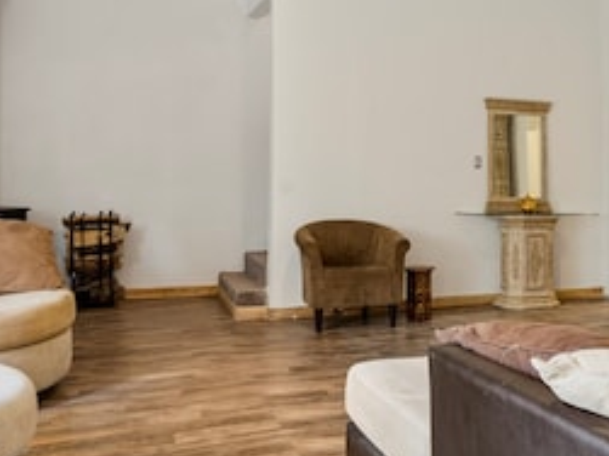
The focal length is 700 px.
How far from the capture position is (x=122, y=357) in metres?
4.71

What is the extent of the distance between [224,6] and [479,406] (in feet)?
19.5

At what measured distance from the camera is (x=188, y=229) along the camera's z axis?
6.96 meters

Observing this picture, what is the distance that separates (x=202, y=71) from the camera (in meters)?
6.85

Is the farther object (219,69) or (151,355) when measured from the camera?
(219,69)

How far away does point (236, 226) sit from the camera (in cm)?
704

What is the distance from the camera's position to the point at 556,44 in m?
6.18

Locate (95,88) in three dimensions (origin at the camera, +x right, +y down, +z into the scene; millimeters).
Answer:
(-1849, -1300, 6764)

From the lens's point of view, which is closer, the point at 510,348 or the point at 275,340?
the point at 510,348

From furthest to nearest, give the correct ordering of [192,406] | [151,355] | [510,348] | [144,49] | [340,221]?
1. [144,49]
2. [340,221]
3. [151,355]
4. [192,406]
5. [510,348]

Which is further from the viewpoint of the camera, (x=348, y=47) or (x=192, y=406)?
(x=348, y=47)

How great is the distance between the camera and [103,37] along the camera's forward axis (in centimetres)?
672

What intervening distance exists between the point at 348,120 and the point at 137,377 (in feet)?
8.79

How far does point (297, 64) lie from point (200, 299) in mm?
2420

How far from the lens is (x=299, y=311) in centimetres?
584

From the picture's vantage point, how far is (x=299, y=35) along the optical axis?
5.69m

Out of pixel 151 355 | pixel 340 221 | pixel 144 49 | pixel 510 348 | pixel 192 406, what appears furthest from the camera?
pixel 144 49

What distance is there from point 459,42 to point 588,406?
5252 mm

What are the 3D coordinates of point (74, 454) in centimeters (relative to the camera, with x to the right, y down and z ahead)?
(-89, 90, 313)

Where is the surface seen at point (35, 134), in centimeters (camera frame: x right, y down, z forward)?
(-235, -87, 676)

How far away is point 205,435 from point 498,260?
146 inches

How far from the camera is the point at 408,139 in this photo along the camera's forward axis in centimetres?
598

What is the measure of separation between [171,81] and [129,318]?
2260 millimetres
